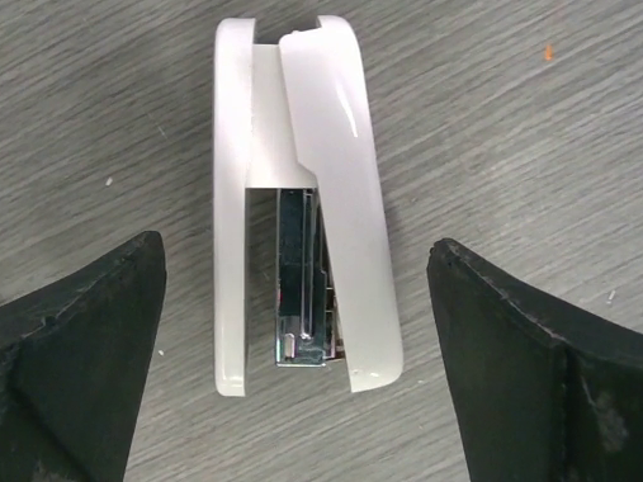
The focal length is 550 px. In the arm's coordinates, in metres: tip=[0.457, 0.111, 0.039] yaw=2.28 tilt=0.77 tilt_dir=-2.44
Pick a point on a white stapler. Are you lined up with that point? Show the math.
White stapler: at (292, 127)
Spot straight below the gripper: (295, 250)
Error right in the image ≈ 0.000 m
Error up in the image ≈ 0.033 m
Image right, in the arm's axes = (cos(yaw), sin(yaw)) = (cos(2.28), sin(2.28)) = (-0.651, 0.759)
Image up, in the arm's axes = (-sin(yaw), cos(yaw)) = (-0.759, -0.651)
Move = error right × image right + error up × image up = 0.000 × (-0.651, 0.759) + 0.033 × (-0.759, -0.651) = (-0.025, -0.021) m
New position = tip + move = (0.457, 0.111) + (-0.025, -0.021) = (0.432, 0.090) m
Length of the move = √((-0.025)² + (-0.021)²) = 0.033 m
Lined up (within 0.02 m)? 0.033 ≥ 0.02, so no
